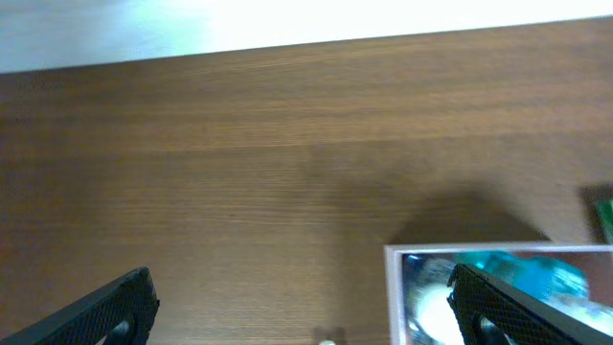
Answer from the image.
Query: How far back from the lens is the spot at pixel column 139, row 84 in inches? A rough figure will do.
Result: 19 inches, roughly.
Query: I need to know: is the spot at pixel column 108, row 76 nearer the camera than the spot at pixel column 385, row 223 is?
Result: No.
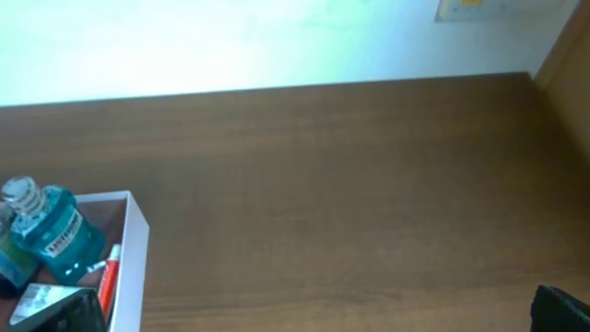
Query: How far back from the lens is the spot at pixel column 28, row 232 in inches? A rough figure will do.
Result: 18 inches, roughly.
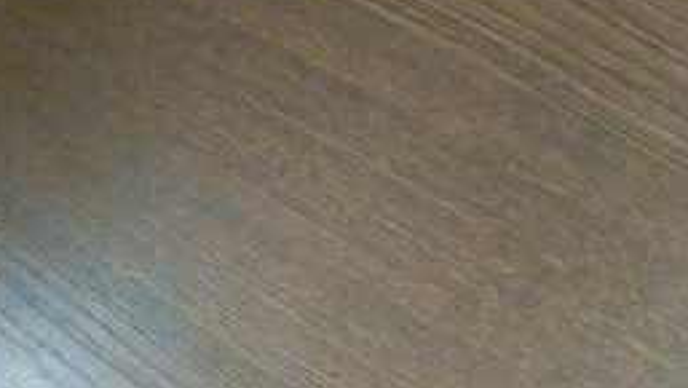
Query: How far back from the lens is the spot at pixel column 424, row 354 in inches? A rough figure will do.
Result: 11 inches, roughly.
